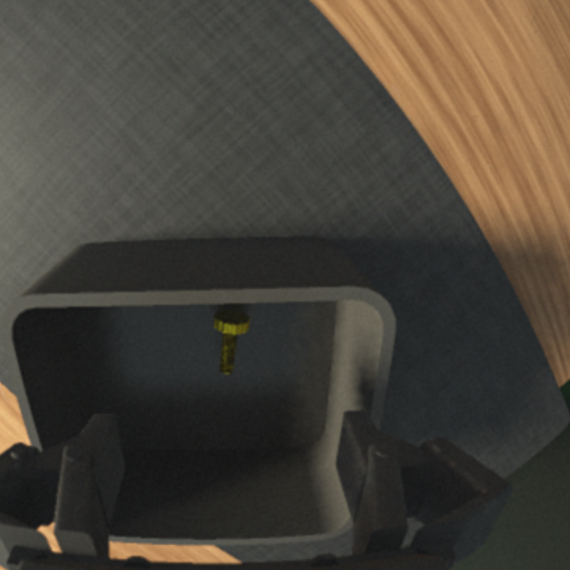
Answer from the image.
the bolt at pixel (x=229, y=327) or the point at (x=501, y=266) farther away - the point at (x=501, y=266)
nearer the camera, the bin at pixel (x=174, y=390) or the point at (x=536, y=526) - the bin at pixel (x=174, y=390)
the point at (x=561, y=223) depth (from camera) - 19 cm
